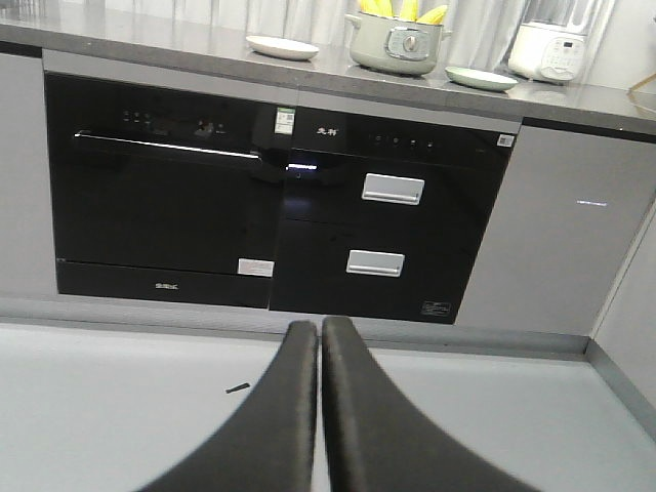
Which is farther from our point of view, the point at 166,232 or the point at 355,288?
the point at 355,288

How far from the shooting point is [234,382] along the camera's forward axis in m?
1.485

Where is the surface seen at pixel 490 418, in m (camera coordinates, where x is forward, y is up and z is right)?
(1.513, -0.573, 0.509)

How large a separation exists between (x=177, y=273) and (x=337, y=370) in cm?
147.8

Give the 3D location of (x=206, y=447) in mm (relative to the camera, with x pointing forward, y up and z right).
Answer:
(69, -30, -15)

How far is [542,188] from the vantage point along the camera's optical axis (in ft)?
4.565

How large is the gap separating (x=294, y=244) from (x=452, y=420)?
0.683 metres

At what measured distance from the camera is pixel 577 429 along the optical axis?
152.8 centimetres

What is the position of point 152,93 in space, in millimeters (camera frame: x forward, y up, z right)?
(1244, 319, -403)

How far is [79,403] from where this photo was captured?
47.69 inches

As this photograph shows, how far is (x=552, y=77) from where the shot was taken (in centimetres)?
177.7

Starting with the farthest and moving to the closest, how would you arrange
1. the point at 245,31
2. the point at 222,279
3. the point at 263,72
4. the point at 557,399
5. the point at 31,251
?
the point at 245,31, the point at 557,399, the point at 222,279, the point at 31,251, the point at 263,72

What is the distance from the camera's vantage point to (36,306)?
1.427 meters

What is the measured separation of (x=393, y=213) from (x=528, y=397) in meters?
0.757

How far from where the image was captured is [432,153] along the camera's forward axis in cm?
139.9

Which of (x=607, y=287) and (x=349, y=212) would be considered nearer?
(x=349, y=212)

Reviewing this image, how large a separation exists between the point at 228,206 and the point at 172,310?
1.365 feet

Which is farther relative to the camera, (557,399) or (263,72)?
(557,399)

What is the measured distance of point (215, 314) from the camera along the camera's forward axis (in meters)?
1.617

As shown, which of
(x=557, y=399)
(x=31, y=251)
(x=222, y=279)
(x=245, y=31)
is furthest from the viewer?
(x=245, y=31)

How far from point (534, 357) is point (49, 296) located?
1.592 metres

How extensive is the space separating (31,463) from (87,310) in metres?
0.475

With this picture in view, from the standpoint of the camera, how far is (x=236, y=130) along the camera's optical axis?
1315 mm
